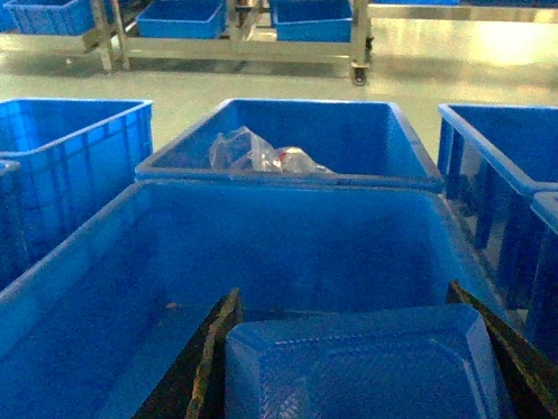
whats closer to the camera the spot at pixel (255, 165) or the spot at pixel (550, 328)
The spot at pixel (550, 328)
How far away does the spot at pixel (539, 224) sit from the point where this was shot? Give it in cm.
45.9 centimeters
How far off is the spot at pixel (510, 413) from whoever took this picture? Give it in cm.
6.4 centimeters
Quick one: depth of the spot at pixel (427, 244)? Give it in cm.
42.2 centimeters
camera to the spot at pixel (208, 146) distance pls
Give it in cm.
75.1 centimeters
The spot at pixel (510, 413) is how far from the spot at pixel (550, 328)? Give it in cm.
42.4 centimeters
